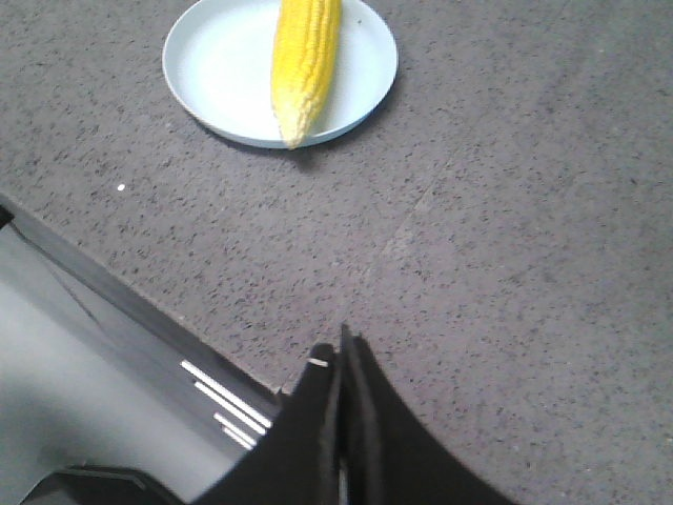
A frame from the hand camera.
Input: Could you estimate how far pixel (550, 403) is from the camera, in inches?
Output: ~11.9 in
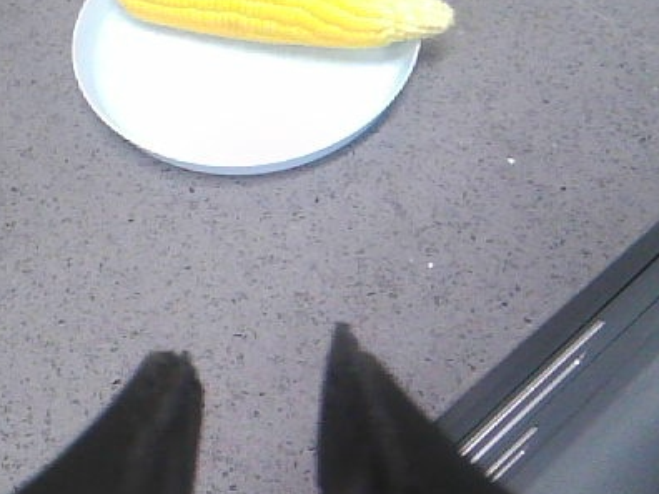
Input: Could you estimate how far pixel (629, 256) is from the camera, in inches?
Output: ~14.8 in
